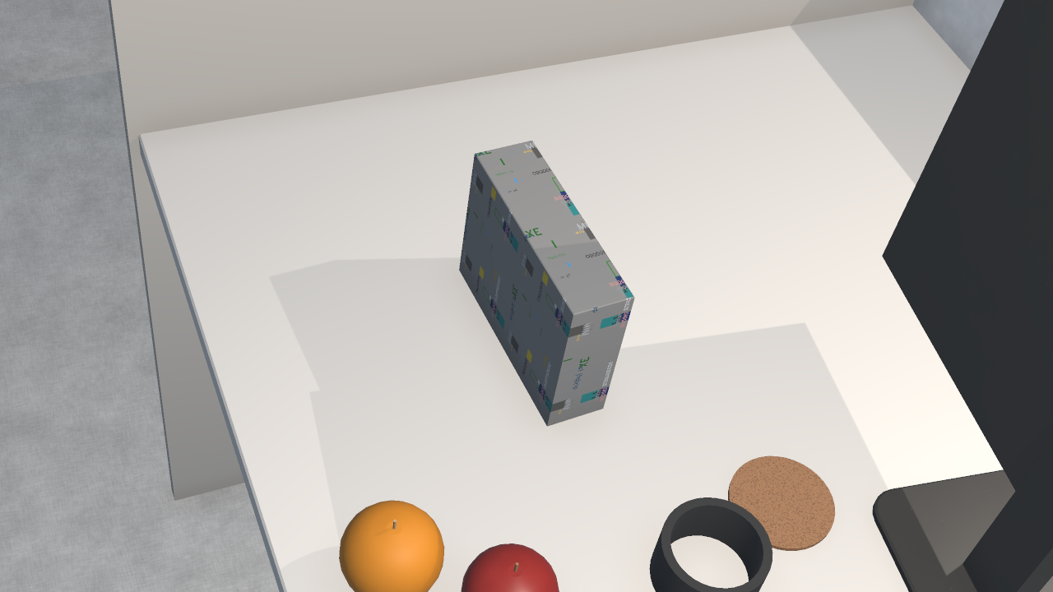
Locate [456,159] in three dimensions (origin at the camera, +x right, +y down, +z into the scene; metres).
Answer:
(-0.072, -0.142, 1.415)

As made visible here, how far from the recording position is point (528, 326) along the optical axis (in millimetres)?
1185

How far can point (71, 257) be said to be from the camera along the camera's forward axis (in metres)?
2.155

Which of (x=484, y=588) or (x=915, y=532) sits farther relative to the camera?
(x=915, y=532)

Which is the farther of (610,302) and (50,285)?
(50,285)

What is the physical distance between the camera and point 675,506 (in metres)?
1.168

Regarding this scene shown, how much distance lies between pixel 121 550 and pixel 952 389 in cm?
112.5

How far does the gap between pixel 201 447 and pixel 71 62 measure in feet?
3.179

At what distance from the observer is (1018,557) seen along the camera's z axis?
1.076m

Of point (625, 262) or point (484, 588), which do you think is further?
point (625, 262)

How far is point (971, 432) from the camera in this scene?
1263mm

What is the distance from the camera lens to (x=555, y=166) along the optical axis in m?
1.427

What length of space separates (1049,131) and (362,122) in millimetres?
704

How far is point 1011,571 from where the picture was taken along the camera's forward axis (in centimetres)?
108.7

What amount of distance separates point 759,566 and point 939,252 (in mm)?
321

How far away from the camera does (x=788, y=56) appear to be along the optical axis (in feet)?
5.254

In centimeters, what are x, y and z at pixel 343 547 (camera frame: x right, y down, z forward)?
(-14.1, 19.3, 104.2)
